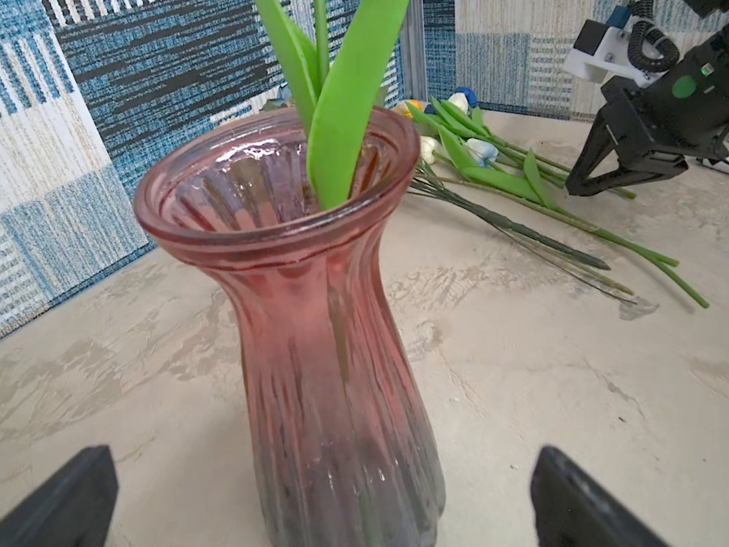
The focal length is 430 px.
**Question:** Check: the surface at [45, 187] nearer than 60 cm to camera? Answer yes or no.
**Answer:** yes

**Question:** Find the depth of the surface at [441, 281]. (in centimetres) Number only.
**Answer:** 41.8

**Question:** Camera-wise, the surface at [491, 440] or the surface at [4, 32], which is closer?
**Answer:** surface at [491, 440]

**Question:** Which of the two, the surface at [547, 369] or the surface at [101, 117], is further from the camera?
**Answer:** surface at [101, 117]

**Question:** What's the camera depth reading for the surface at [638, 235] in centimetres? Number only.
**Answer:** 43.6

